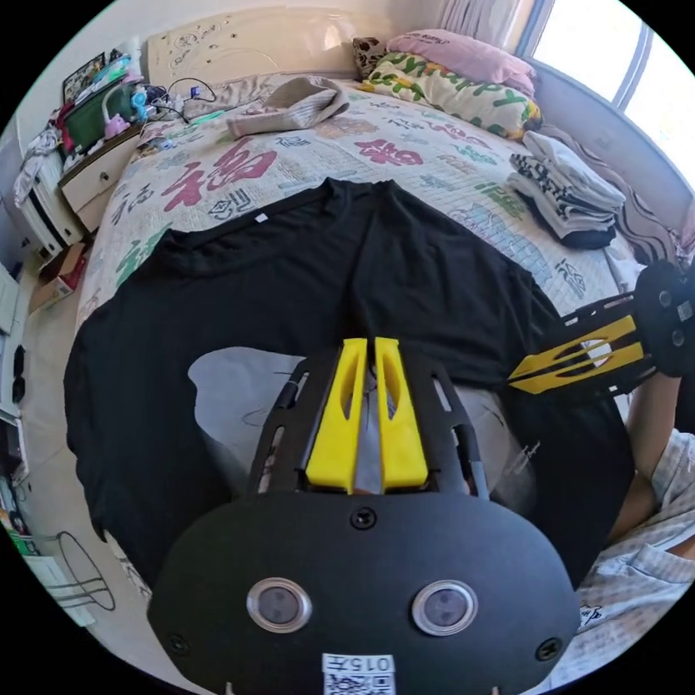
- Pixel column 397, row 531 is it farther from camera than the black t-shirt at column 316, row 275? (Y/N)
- N
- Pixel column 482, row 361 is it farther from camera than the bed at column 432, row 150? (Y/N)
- N
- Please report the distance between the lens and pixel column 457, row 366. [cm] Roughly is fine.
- About 19 centimetres.
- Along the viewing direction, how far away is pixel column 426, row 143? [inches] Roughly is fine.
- Around 15 inches.
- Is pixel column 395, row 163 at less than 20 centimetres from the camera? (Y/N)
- N
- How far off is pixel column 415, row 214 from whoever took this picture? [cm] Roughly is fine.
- Depth: 25 centimetres.
